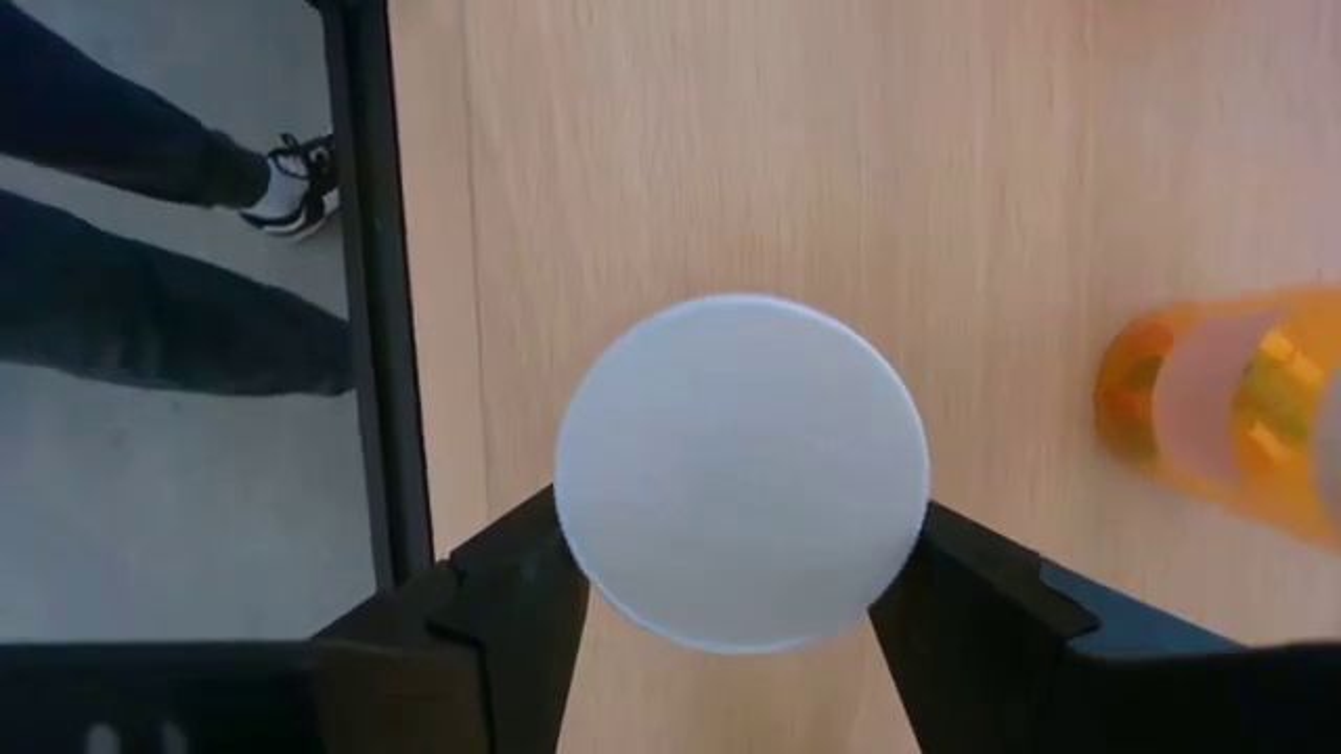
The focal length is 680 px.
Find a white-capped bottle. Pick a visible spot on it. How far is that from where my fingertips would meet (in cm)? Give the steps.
Where the fingertips would meet: pixel (730, 498), depth ≈ 10.9 cm
White-capped bottle: pixel (744, 472), depth ≈ 7.9 cm
Forward = object depth − fingertip depth = 7.9 − 10.9 = -3.0 cm
Right of the fingertips ≈ -0.1 cm
Down from the fingertips ≈ -0.8 cm
Straight-line distance = √(forward² + right² + down²) = √((-3.0)² + (-0.1)² + (-0.8)²) = 3.1 cm
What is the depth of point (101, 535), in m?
1.097
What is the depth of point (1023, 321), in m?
0.137
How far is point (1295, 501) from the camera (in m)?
0.090
